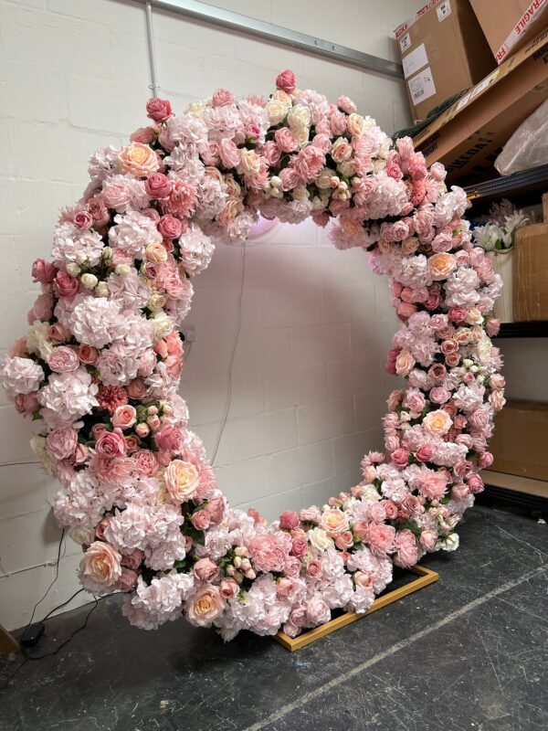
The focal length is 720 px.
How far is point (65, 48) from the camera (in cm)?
238.3
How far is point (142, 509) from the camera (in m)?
1.899
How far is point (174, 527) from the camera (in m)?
1.933
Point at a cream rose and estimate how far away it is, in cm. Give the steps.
Position in the image: (100, 566)
Edge pixels: (91, 590), (109, 544)
Size in the image = sqrt((109 - 91)^2 + (590 - 544)^2) = 49 px
Real size: about 13.0 cm
Distance from the camera = focal length * real size / size in the image = 720 * 13.0 / 49 = 191.0 cm
